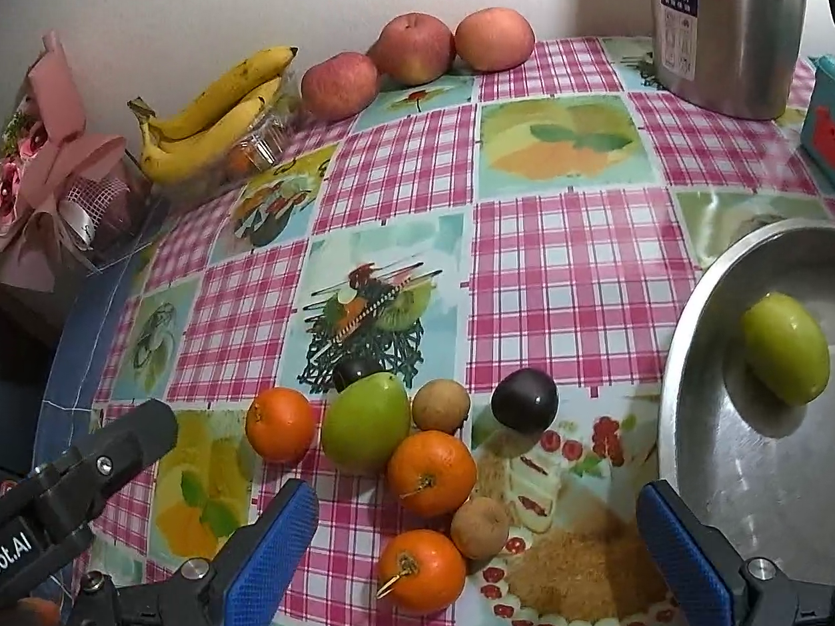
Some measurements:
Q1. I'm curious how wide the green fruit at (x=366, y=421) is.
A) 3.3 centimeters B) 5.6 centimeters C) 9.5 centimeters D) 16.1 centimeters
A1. A) 3.3 centimeters

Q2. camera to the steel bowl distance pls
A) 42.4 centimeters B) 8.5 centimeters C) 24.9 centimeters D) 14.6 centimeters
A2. D) 14.6 centimeters

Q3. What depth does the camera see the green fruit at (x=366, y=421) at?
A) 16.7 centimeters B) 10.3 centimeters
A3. A) 16.7 centimeters

